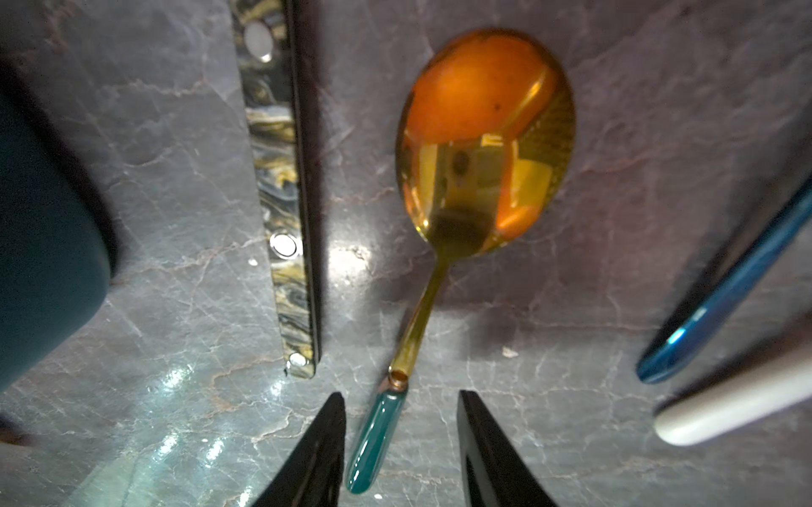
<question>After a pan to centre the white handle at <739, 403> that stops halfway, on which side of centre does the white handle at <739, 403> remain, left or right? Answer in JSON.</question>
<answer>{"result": "right"}</answer>
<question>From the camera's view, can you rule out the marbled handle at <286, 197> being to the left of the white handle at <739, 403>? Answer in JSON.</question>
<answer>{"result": "no"}</answer>
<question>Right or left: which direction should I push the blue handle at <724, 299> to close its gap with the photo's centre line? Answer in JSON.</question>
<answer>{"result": "left"}</answer>
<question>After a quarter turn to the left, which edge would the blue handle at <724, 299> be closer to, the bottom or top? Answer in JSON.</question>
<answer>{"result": "top"}</answer>
